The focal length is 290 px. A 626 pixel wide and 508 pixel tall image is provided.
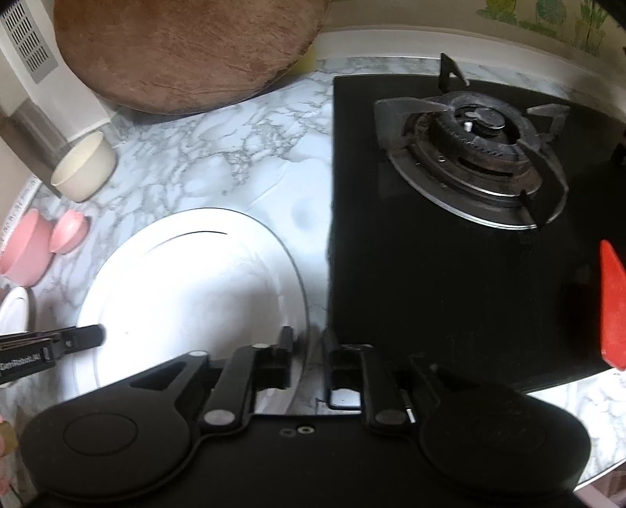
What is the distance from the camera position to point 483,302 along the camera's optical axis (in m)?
0.18

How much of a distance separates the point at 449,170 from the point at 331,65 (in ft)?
0.99

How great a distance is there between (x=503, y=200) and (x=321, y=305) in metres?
0.18

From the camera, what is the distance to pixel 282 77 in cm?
39.1

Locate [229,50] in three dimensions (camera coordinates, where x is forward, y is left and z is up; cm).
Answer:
(29.2, 10.1, 27.9)

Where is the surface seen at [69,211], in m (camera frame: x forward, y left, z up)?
(0.309, 0.340, 0.078)

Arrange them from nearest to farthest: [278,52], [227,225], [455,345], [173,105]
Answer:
[455,345], [227,225], [278,52], [173,105]

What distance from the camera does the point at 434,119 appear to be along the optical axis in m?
0.23

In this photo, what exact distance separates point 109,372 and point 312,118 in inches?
13.27

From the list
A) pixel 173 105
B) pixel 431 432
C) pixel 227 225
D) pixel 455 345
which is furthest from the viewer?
pixel 173 105

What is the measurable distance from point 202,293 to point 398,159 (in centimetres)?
20.4

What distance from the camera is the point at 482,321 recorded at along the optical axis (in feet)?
0.56

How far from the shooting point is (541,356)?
149 mm

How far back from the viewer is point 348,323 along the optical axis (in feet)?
0.63

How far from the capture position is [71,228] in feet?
1.03

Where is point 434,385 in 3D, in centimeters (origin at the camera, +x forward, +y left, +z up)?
(6.8, -3.4, -3.2)

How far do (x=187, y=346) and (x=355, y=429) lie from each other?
0.16 m

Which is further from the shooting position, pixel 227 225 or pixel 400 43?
pixel 400 43

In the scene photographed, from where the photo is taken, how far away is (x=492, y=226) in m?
0.20

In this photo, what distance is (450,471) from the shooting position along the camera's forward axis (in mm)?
37

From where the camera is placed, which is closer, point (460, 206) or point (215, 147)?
point (460, 206)

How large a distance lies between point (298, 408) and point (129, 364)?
130 mm

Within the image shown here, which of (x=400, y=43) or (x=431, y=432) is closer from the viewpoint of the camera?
(x=431, y=432)
